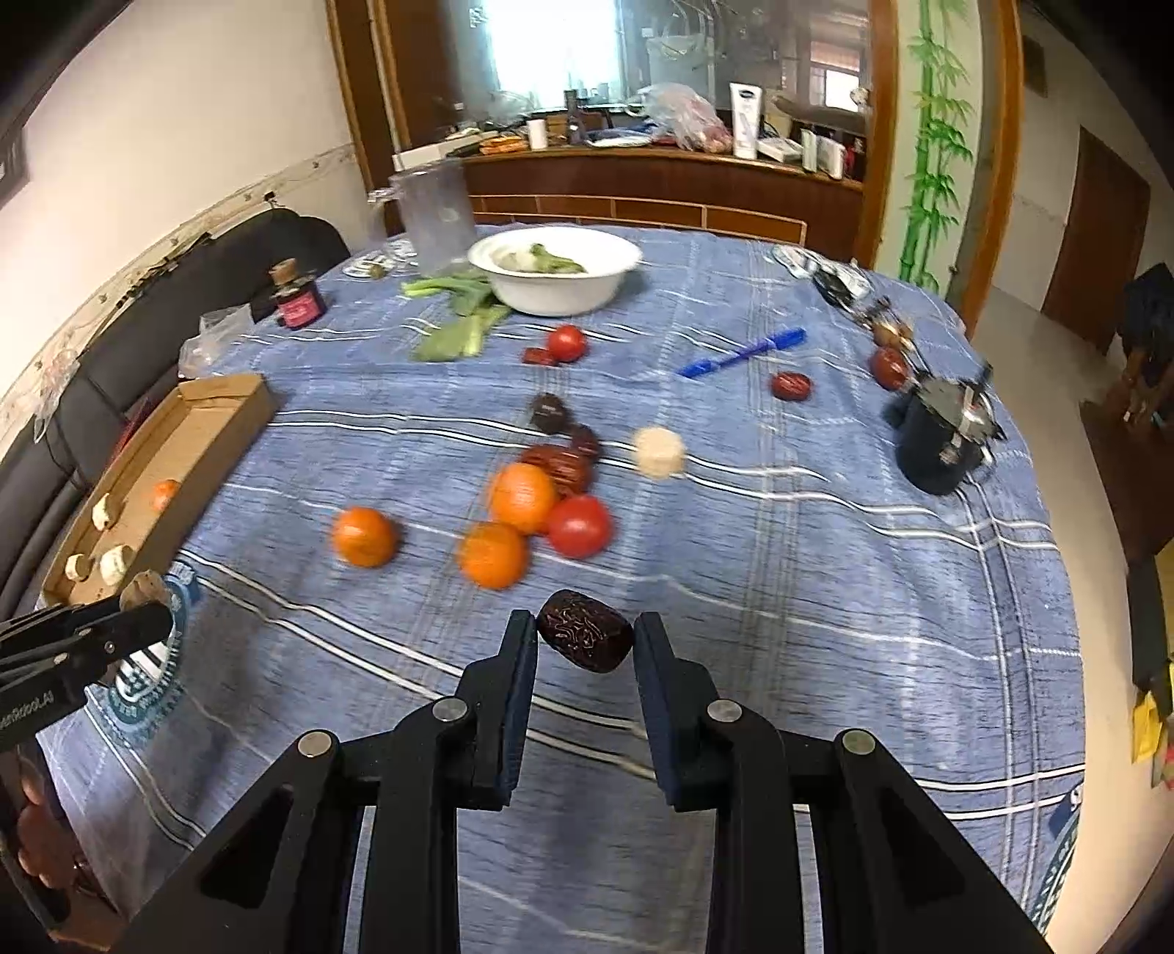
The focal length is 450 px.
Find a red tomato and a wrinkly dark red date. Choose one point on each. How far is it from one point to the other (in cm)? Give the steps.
Red tomato: pixel (580, 525), depth: about 20.9 cm
Wrinkly dark red date: pixel (585, 639), depth: about 11.9 cm
Offset across the image: about 2.7 cm
Depth offset = 20.9 - 11.9 = 9.0 cm
Straight-line distance = sqrt(offset across the image^2 + depth offset^2) = sqrt(2.7^2 + 9.0^2) = 9.4 cm
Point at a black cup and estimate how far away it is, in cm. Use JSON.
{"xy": [944, 441], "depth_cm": 19.3}
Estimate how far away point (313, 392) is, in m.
0.35
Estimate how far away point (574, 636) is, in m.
0.12
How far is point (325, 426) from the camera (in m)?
0.31
